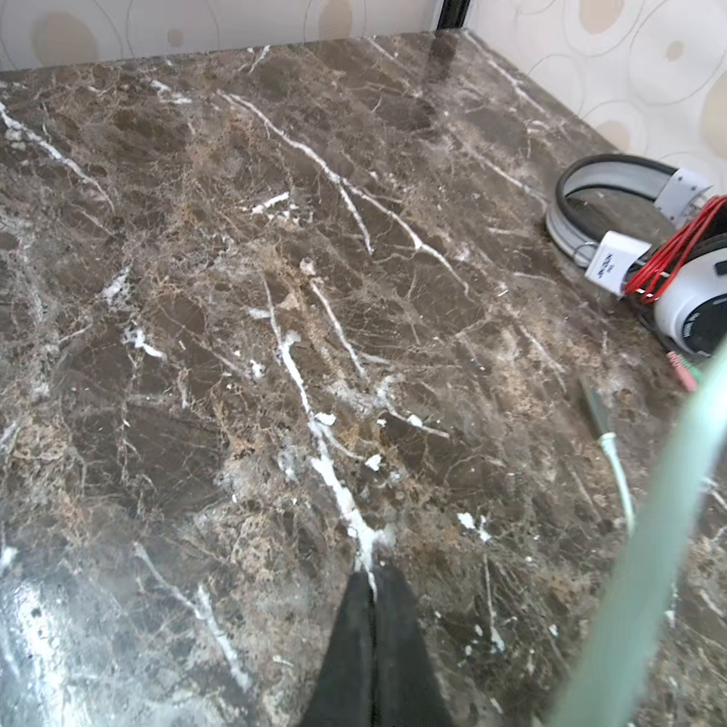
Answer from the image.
**Question:** do i go right to grab the plug at (596, 409)?
**Answer:** yes

**Question:** Report the distance the plug at (596, 409) lies ahead of the fingertips along the gripper's heading. Answer in a sentence.
**Answer:** The plug at (596, 409) is 0.19 meters ahead.

**Question:** Tell me the along-axis distance from the gripper's tips to the white headphones at (721, 295). Tell me briefly.
**Answer:** 0.22 meters forward.

**Question:** From the wrist camera view, is the white headphones at (721, 295) on the gripper's left side?
**Answer:** no

